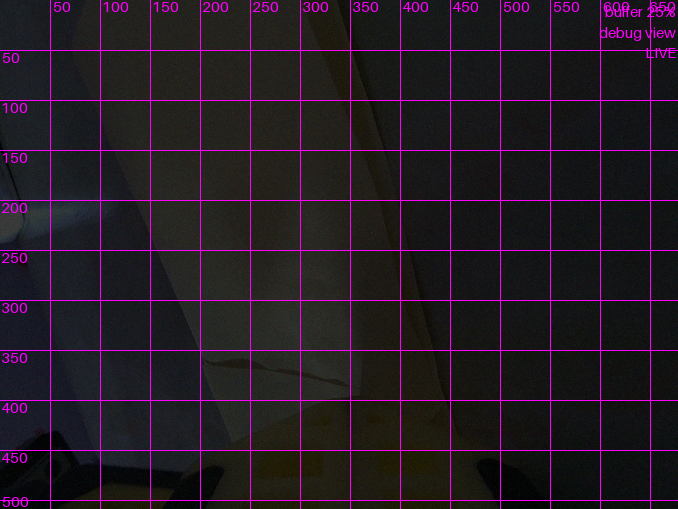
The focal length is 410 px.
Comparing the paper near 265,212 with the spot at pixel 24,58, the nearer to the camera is the paper near 265,212.
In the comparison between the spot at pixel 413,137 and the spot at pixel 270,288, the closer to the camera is the spot at pixel 413,137.
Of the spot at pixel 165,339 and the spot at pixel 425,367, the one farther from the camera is the spot at pixel 165,339.
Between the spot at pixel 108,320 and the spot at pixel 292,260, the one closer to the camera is the spot at pixel 292,260.
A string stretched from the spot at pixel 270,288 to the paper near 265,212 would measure twenty millimetres.
